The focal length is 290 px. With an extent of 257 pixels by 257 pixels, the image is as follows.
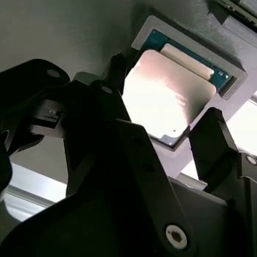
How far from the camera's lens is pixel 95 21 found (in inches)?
5.47

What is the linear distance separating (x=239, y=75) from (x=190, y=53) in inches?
1.09

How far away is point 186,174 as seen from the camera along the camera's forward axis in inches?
8.15

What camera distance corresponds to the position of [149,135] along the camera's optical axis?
164 mm

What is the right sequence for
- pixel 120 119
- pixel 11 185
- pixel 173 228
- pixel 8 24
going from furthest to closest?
pixel 11 185 > pixel 8 24 > pixel 120 119 > pixel 173 228

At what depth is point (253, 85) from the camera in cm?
15.5

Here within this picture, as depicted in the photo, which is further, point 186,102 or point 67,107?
point 186,102

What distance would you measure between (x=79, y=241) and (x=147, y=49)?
96 mm

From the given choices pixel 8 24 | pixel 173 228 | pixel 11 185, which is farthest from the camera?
pixel 11 185

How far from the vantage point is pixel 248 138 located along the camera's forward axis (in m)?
0.186

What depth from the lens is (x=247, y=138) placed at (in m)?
0.186

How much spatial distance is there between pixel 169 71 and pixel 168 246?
0.308ft

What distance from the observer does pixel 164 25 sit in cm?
12.8

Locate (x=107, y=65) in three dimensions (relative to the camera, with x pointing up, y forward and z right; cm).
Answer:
(3.2, 14.5, -1.1)

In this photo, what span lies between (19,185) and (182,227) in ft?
0.600

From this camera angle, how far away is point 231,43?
14.1 cm

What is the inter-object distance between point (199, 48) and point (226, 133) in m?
0.042

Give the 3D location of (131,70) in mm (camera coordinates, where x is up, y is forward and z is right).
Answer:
(28, 140, 2)

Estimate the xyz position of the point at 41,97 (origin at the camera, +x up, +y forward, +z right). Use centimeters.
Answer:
(1.1, 10.0, -3.0)

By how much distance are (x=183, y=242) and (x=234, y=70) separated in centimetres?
10.0

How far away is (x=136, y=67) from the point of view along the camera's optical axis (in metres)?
0.138

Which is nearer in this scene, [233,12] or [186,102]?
[233,12]

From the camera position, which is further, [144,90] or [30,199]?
[30,199]
